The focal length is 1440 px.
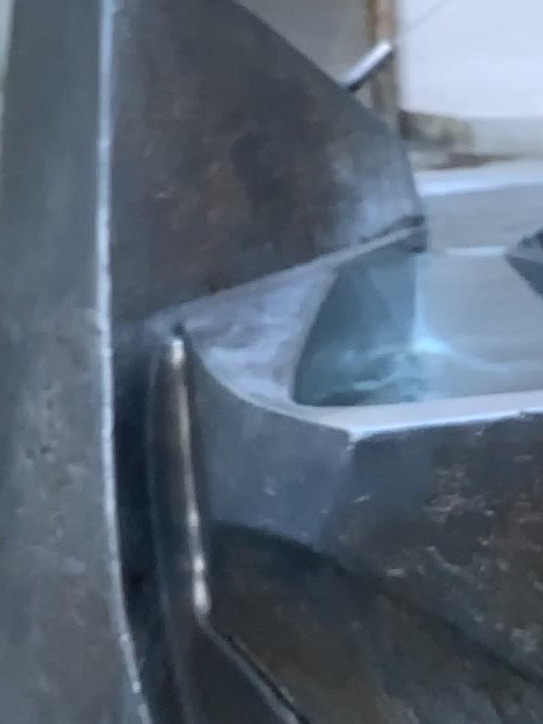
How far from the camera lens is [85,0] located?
1325 millimetres

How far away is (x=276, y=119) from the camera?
57.4 inches

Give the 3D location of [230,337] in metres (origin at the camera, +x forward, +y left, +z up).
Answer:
(1.31, 0.04, 0.02)

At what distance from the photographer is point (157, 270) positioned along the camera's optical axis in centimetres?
136

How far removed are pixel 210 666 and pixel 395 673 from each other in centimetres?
29

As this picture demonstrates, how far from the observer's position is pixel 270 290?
1416 mm

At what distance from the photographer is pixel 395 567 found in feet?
3.44

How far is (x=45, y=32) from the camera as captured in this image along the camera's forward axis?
131 cm

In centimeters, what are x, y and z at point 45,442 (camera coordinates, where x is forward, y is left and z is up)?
(132, 20, -7)

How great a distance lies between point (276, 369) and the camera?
1306 mm

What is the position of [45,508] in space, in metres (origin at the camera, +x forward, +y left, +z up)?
(1.31, 0.20, -0.13)

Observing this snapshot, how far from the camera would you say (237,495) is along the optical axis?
1085 mm

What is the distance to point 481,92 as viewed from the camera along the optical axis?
4.78 meters
